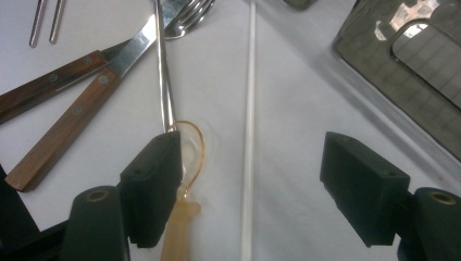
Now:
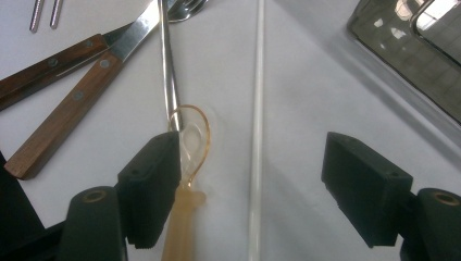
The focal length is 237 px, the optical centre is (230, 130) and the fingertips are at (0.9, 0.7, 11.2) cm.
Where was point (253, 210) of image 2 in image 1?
[245, 218]
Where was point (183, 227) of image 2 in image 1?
[179, 236]
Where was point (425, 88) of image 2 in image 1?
[403, 105]
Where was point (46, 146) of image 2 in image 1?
[46, 159]
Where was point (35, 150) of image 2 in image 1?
[35, 163]
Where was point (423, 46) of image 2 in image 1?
[399, 67]
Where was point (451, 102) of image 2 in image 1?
[426, 118]
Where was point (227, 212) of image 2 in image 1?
[221, 221]
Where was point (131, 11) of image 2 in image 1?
[128, 28]
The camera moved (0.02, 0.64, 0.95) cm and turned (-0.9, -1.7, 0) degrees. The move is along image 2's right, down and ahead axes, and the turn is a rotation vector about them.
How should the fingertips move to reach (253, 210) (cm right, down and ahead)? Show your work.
Match in image 1: (245, 218)
Lens distortion: small
Corrected for the turn = (245, 218) rotated by (0.9, 1.7, 0) degrees = (252, 214)
Shift in y = 214 - 210 = 4 px, too small to triangulate
Depth by eye: about 14.3 cm
Right of the camera = (x - centre x) * depth / focal length = (253 - 230) * 14.3 / 237 = 1.4 cm
Down from the camera = (y - centre y) * depth / focal length = (210 - 130) * 14.3 / 237 = 4.8 cm
From the fingertips = (right, down, depth) - fingertips = (1.4, 4.8, 14.3) - (0.9, 0.7, 11.2) = (0.5, 4.1, 3.1) cm
Would the fingertips close on that exact spot? no
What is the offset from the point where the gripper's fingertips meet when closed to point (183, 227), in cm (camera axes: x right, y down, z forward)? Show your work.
Match in image 1: (179, 236)
Lens distortion: small
Corrected for the turn = (179, 236) rotated by (0.9, 1.7, 0) degrees = (187, 231)
Shift in x = 187 - 183 = 4 px, too small to triangulate
Depth by eye: about 13.2 cm
Right of the camera = (x - centre x) * depth / focal length = (183 - 230) * 13.2 / 237 = -2.6 cm
Down from the camera = (y - centre y) * depth / focal length = (227 - 130) * 13.2 / 237 = 5.4 cm
From the fingertips = (right, down, depth) - fingertips = (-2.6, 5.4, 13.2) - (0.9, 0.7, 11.2) = (-3.5, 4.7, 2.0) cm
Would the fingertips close on that exact spot? no
